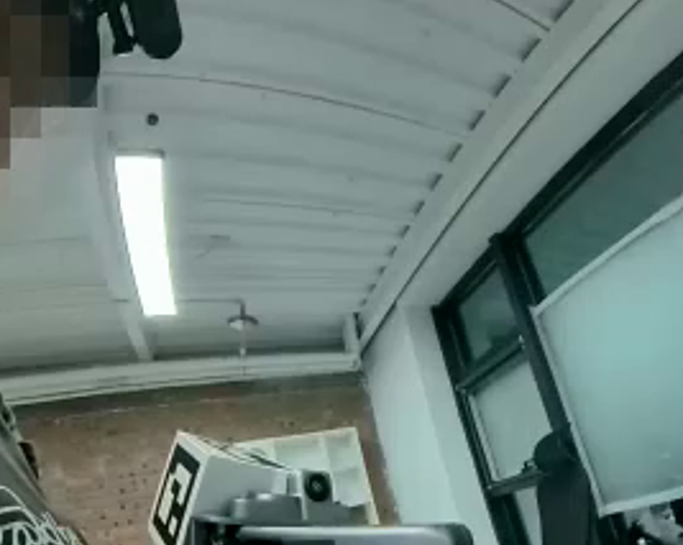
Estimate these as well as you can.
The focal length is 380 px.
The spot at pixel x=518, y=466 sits 2.06 m from the camera.
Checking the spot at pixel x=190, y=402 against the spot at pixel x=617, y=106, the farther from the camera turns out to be the spot at pixel x=190, y=402.
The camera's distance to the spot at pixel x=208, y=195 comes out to 2.35 m.
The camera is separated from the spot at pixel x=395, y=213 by 2.66 m.
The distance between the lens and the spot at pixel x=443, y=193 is 2.38 m.
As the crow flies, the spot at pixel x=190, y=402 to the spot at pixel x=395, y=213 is 2.26 m.
